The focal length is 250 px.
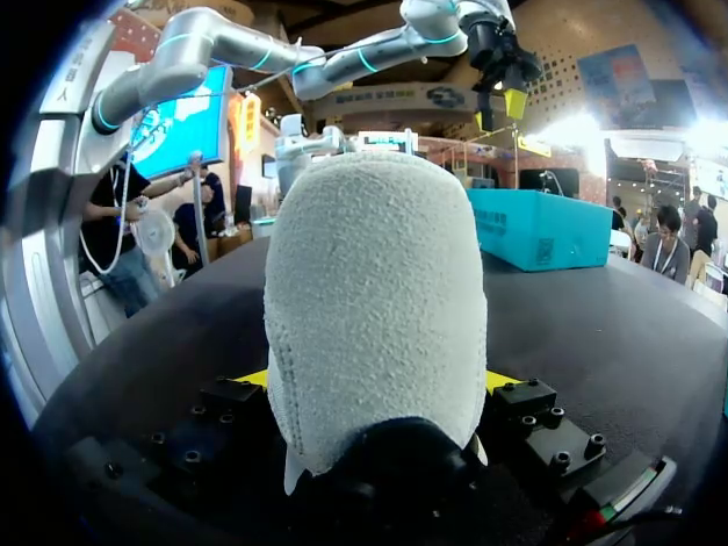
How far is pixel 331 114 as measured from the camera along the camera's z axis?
5.64 meters

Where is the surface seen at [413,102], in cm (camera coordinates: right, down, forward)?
(121.6, -442.5, 512.6)

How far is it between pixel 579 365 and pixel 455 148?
6985mm

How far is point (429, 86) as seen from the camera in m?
4.85

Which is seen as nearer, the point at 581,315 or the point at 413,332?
the point at 413,332

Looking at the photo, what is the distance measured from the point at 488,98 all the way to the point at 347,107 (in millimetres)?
6741

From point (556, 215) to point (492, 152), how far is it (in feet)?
20.87

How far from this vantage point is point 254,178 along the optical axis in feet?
15.10

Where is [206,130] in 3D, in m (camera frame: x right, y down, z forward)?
(-0.931, -0.826, 1.023)

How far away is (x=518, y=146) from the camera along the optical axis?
451.5cm

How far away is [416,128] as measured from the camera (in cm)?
611.5

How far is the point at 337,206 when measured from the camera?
0.06 m

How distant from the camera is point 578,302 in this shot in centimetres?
23.0

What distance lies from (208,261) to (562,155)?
681.1 centimetres

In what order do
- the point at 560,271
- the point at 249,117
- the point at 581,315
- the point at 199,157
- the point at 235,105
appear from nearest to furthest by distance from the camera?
the point at 581,315 → the point at 560,271 → the point at 199,157 → the point at 235,105 → the point at 249,117

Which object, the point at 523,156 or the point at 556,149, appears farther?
the point at 523,156

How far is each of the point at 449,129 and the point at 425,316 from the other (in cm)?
749.8

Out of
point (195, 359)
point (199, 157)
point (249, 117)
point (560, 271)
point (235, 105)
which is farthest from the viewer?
point (249, 117)

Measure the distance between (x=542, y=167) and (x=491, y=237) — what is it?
6237mm

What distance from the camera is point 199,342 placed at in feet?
0.66

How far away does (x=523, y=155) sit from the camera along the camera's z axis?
184.13 inches

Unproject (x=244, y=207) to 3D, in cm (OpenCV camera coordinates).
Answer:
(-103.0, -56.3, 186.9)

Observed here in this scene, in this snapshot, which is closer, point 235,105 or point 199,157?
point 199,157
